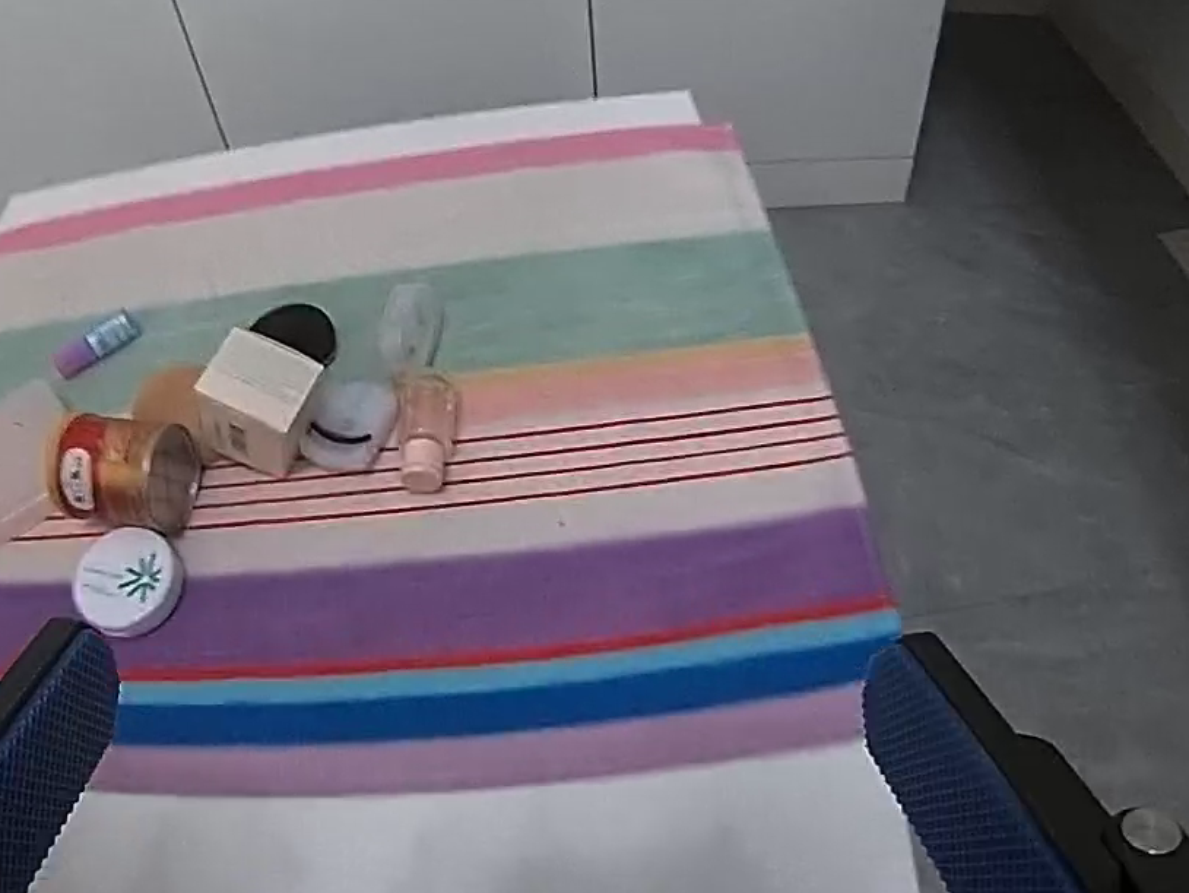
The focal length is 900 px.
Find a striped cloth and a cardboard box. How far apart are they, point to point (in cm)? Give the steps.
Striped cloth: at (639, 578), depth ≈ 39.6 cm
Cardboard box: at (257, 393), depth ≈ 42.2 cm
Offset across the image ≈ 19.6 cm
Depth offset = 42.2 − 39.6 = 2.6 cm
Straight-line distance = √(offset across the image² + depth offset²) = √(19.6² + 2.6²) = 19.8 cm
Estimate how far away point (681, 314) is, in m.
0.490
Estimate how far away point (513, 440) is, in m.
0.451
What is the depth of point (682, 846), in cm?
31.8
